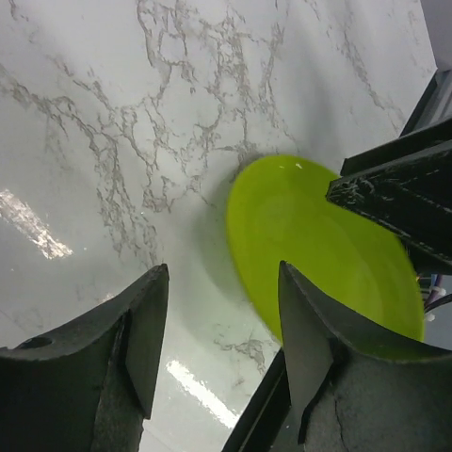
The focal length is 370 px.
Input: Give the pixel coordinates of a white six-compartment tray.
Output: white six-compartment tray not visible
